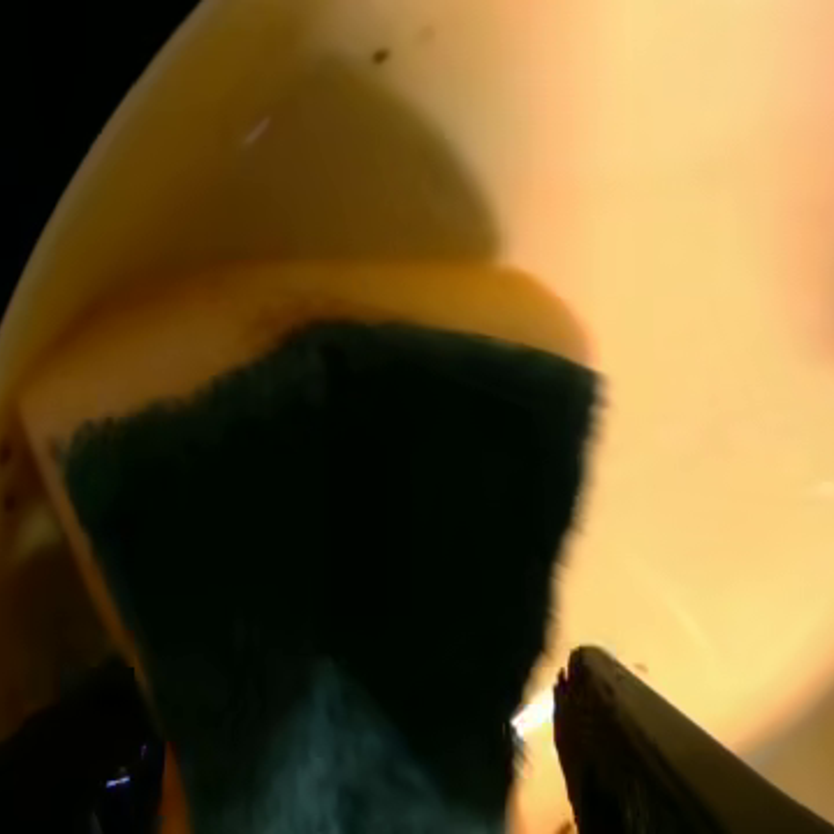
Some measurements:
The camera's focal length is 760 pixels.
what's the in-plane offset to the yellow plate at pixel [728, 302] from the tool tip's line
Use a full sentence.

In the wrist camera view, aligning the jaws with the yellow plate at pixel [728, 302] takes a move of 55 mm to the right and 39 mm up.

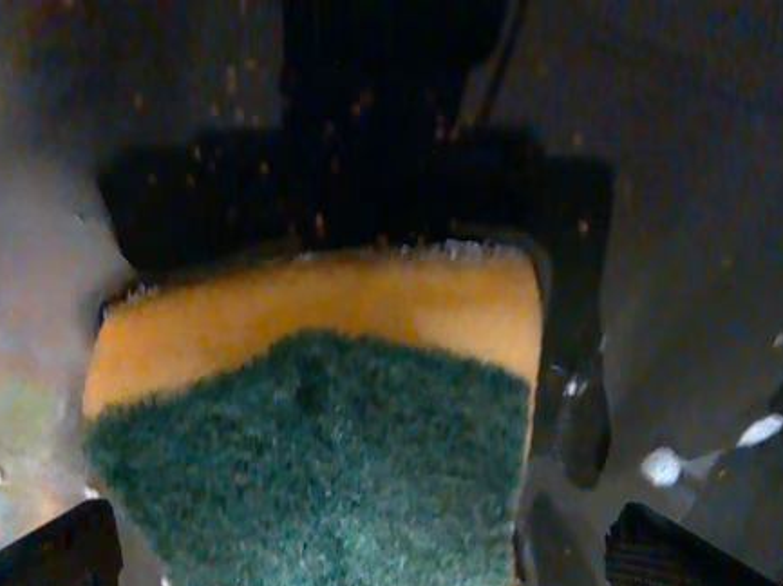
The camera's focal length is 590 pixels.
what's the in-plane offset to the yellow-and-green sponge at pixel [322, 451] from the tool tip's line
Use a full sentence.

In the wrist camera view, aligning the jaws with the yellow-and-green sponge at pixel [322, 451] takes a move of 5 mm to the left and 24 mm up.

